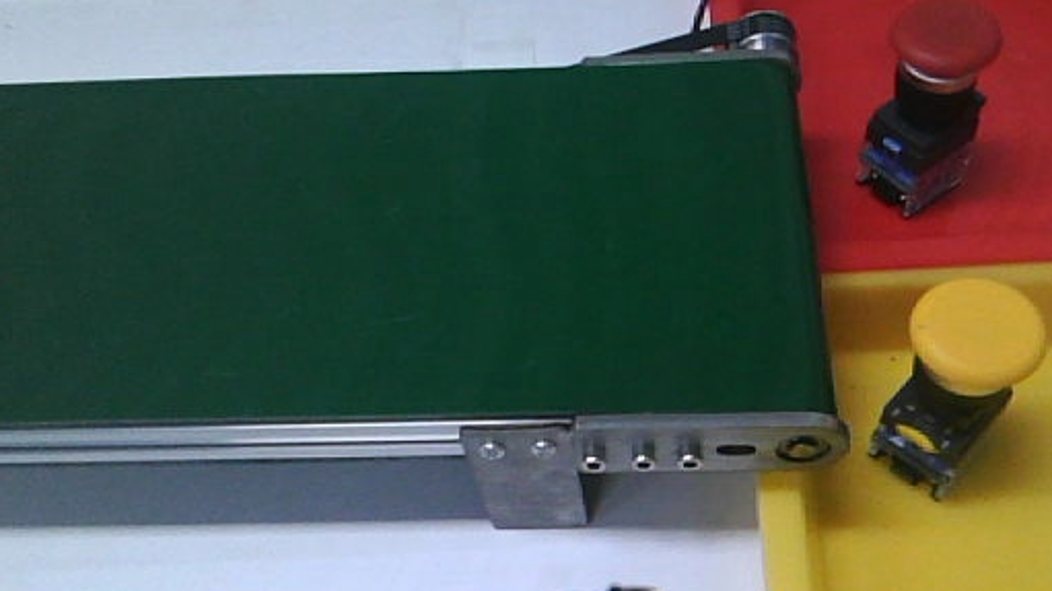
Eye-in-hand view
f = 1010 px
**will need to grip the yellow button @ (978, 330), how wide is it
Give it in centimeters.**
3.7

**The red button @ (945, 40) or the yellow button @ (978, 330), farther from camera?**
red button

